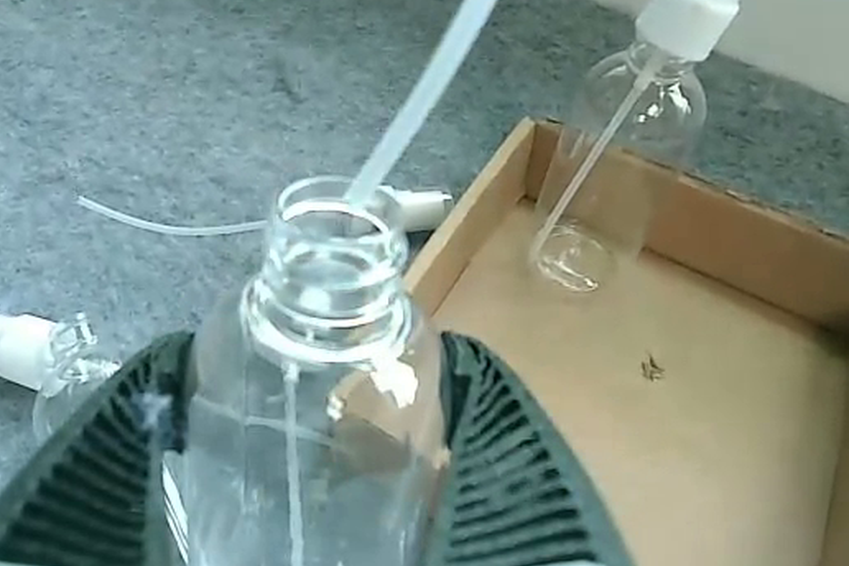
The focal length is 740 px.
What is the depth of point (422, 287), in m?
0.25
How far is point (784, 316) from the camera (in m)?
0.29
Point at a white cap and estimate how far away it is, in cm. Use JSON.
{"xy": [693, 5], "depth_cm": 20.9}
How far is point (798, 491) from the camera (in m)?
0.24
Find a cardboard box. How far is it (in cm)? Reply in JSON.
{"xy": [714, 459], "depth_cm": 24.8}
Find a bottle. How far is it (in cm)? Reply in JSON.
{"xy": [639, 106], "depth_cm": 23.6}
